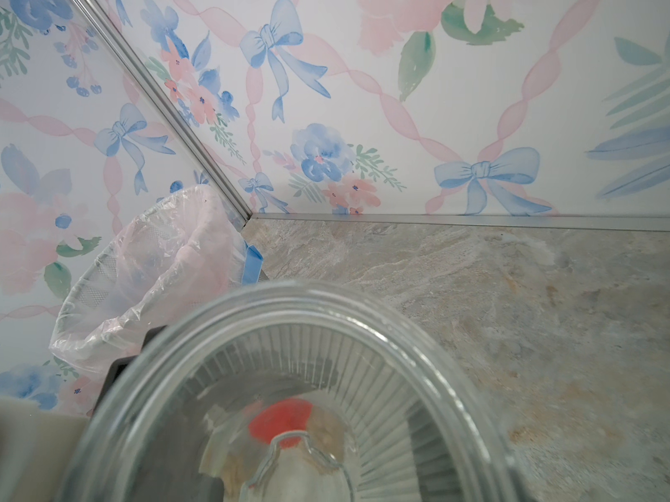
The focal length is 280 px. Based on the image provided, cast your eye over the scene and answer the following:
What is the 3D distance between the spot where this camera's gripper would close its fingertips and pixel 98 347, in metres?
0.29

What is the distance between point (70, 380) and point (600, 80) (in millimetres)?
1044

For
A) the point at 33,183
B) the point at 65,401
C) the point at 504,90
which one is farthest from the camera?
the point at 65,401

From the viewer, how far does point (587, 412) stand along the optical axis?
0.32 metres

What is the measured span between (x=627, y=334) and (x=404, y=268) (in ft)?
0.87

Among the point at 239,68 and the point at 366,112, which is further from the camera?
the point at 239,68

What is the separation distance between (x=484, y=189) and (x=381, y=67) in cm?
25.6

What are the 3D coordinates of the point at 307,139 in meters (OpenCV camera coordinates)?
(-0.065, -0.226, 0.608)

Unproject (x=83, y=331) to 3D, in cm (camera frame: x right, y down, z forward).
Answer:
(-32.4, 9.7, 32.4)

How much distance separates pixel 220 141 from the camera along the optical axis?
2.459 ft

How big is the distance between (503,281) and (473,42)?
11.80 inches

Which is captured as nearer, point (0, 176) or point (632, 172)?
point (632, 172)

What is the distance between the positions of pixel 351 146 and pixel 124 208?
58.4 centimetres

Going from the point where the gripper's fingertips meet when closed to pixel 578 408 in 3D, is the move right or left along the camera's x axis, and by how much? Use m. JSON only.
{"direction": "right", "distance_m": 0.259}

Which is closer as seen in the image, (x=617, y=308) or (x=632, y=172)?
(x=617, y=308)

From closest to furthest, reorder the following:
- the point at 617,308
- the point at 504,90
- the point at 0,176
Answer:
the point at 617,308 → the point at 504,90 → the point at 0,176

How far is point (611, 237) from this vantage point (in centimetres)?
42.2

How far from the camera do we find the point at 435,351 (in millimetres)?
83

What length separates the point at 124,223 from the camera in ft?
2.17

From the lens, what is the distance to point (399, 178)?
0.57m

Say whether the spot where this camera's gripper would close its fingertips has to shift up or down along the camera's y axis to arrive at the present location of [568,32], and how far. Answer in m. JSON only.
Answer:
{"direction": "up", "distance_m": 0.273}

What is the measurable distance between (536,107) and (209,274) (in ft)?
1.51

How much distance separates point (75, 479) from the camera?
0.204ft

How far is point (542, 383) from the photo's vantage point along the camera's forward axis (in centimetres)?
34.7

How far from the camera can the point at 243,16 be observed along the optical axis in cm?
47.0

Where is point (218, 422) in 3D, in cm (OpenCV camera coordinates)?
(-3.9, 5.3, 9.0)

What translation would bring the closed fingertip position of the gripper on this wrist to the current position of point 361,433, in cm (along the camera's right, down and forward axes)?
(2.0, 0.7, 0.3)
